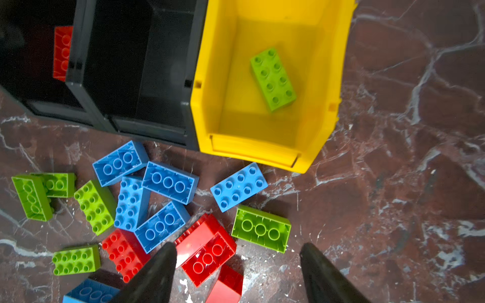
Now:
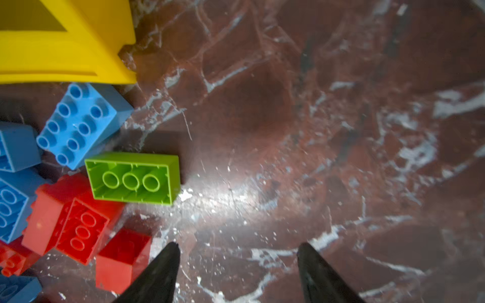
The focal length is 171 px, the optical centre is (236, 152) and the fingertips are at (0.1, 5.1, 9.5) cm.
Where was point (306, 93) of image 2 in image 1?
[377, 200]
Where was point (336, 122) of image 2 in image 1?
[395, 222]
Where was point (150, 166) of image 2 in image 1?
[278, 223]
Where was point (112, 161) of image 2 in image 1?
[255, 213]
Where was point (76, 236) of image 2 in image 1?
[201, 261]
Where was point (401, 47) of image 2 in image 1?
[434, 189]
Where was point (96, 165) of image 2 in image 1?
[242, 213]
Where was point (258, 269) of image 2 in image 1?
out of view
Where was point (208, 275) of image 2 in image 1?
out of view
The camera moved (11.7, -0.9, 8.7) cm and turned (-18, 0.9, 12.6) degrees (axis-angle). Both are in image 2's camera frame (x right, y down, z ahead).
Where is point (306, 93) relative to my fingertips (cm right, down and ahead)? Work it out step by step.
In image 1: (377, 200)
Lens distortion: small
Without the rotation = (377, 200) rotated by (18, -0.9, -12.6) degrees = (372, 115)
Disparity in x = 372 - 306 = 66 px
Pixels from centre = 372 - 236 = 136 px
Depth = (focal length * move right - pixels from centre * move ahead) / disparity = (171 * 11.7 - 136 * 8.7) / 66 = (2000.7 - 1183.2) / 66 = 817.5 / 66 = 12.4 cm
Right of the camera ~ 5.1 cm
Down from the camera ~ -4.0 cm
From the fingertips = (right, down, depth) - fingertips = (5.1, -4.0, 12.4) - (0.1, 5.1, 9.5) = (5.0, -9.1, 2.9) cm
Between the fingers? no
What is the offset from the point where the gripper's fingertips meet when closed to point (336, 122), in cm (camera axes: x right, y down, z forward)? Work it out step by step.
In image 1: (395, 222)
Lens distortion: small
Without the rotation = (395, 222) rotated by (18, -0.9, -12.6) degrees = (388, 132)
Disparity in x = 388 - 336 = 52 px
Pixels from centre = 388 - 236 = 152 px
Depth = (focal length * move right - pixels from centre * move ahead) / disparity = (171 * 11.7 - 152 * 8.7) / 52 = (2000.7 - 1322.4) / 52 = 678.3 / 52 = 13.0 cm
Right of the camera ~ 7.6 cm
Down from the camera ~ -2.1 cm
From the fingertips = (right, down, depth) - fingertips = (7.6, -2.1, 13.0) - (0.1, 5.1, 9.5) = (7.5, -7.2, 3.5) cm
Between the fingers? no
